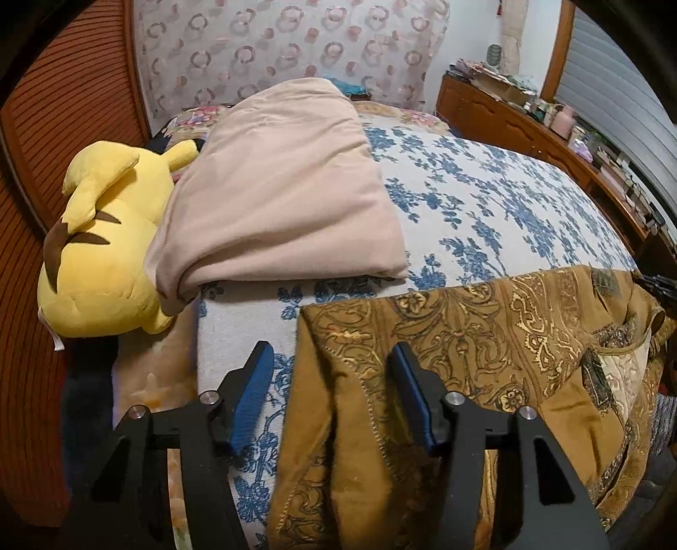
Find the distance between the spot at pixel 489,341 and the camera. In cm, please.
Roughly 11.6 cm.
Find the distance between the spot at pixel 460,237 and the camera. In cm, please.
Roughly 17.9 cm.
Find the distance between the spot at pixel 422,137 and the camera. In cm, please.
Roughly 28.5 cm.
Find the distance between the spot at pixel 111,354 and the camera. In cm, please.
Roughly 30.0 cm.
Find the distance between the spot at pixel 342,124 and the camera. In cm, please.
Roughly 20.2 cm.
